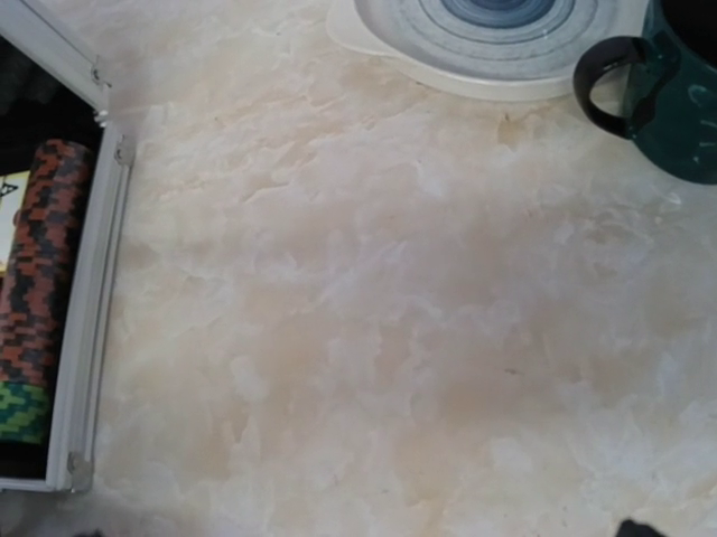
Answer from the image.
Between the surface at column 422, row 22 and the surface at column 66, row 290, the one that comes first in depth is the surface at column 66, row 290.
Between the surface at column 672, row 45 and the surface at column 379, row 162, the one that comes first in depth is the surface at column 672, row 45.
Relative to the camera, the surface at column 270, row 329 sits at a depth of twenty-eight centimetres.
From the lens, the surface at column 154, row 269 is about thirty-one centimetres away.
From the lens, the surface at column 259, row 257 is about thirty centimetres away.
